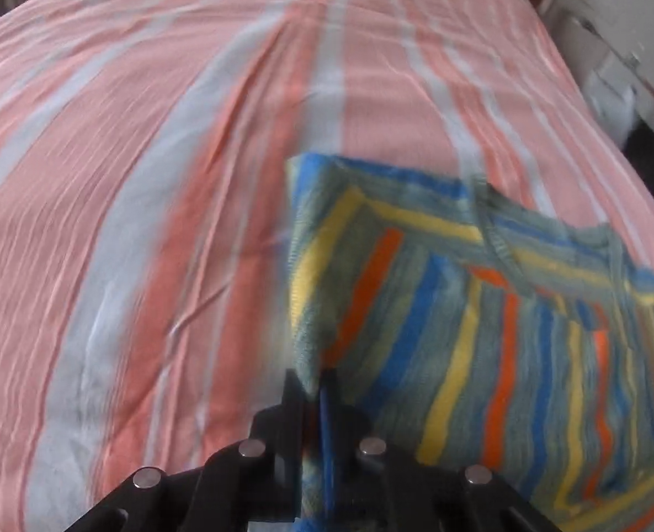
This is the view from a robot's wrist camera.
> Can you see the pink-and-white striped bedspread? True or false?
true
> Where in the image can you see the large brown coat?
not in frame
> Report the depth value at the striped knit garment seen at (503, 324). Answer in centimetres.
15
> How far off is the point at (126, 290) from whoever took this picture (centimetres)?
11
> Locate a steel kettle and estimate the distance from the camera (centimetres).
can't see any steel kettle
